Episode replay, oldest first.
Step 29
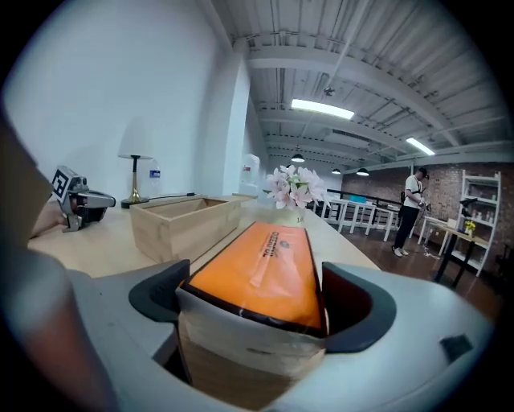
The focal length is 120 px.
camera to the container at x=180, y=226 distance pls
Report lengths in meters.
0.139
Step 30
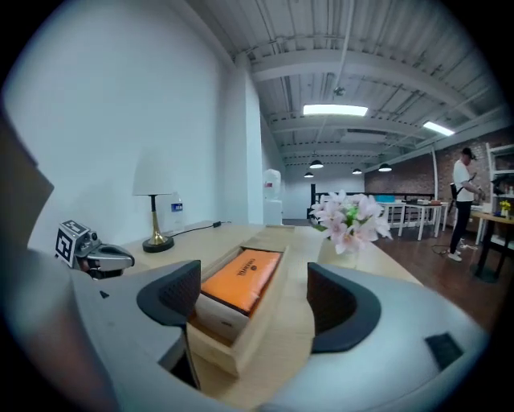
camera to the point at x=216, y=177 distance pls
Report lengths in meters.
1.056
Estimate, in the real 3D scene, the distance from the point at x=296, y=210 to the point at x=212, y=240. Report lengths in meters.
4.633
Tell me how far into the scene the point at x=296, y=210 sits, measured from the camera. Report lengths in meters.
4.771
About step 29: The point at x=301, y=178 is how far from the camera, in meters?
0.305
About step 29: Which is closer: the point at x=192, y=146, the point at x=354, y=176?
point at x=192, y=146
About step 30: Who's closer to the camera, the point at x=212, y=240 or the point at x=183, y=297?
point at x=183, y=297
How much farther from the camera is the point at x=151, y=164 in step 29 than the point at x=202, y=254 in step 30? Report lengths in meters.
0.174
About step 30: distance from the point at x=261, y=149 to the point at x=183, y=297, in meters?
2.645
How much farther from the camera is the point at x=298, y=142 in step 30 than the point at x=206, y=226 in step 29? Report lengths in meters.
3.795
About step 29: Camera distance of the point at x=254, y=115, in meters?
2.620
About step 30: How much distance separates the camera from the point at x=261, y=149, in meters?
2.400
